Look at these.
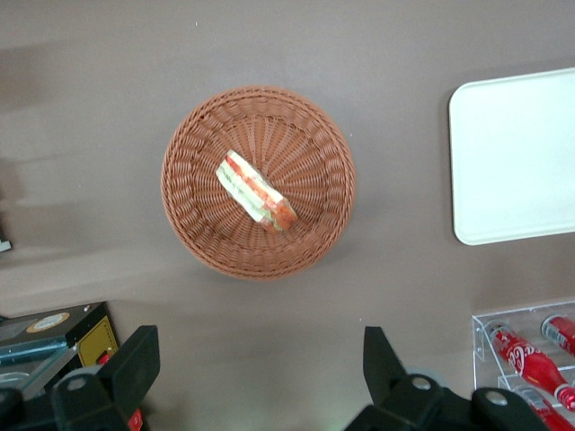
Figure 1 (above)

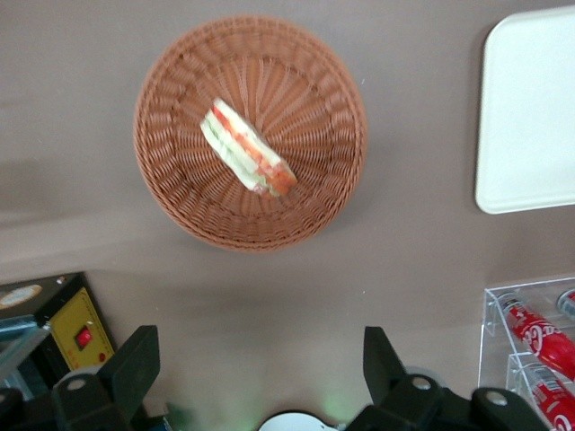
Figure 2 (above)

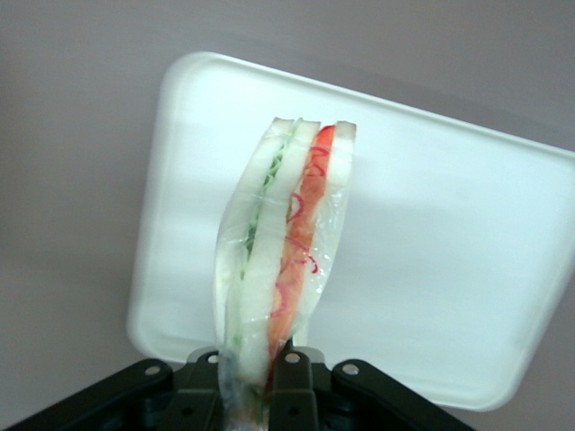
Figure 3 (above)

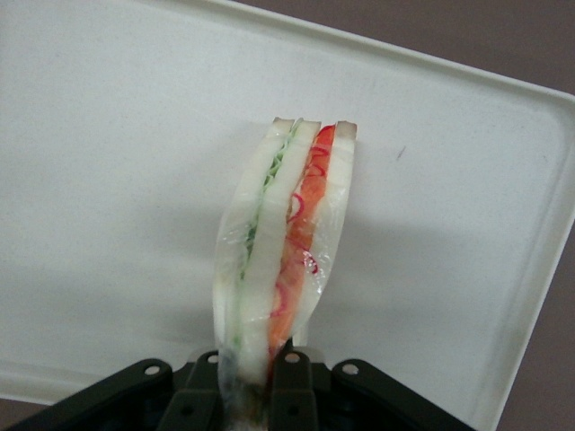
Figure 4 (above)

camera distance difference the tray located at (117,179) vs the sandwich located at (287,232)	8.0cm
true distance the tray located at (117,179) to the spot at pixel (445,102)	20.7cm
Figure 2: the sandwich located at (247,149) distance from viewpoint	39.6cm
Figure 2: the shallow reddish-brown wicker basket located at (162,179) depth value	46.3cm
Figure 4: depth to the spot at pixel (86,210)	21.5cm
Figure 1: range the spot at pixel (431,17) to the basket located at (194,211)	47.7cm
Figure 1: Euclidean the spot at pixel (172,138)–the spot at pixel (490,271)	57.9cm
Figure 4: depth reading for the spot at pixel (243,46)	20.2cm
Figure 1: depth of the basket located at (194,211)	56.9cm
